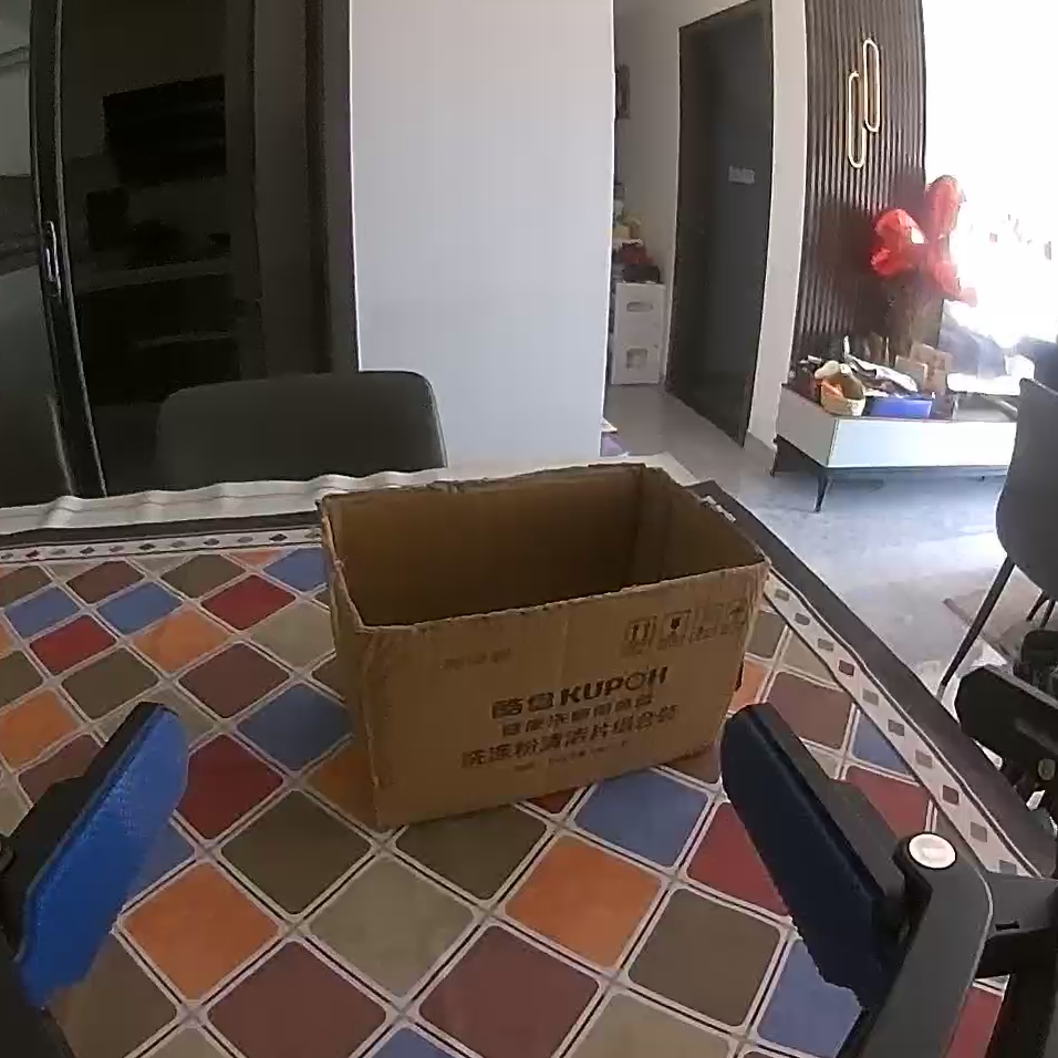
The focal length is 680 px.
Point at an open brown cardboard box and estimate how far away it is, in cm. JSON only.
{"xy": [551, 686], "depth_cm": 33.9}
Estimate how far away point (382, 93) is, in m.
1.25
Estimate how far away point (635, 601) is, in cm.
32.7
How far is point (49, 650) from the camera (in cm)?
50.9
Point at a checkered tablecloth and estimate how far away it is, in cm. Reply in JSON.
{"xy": [352, 941], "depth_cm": 30.1}
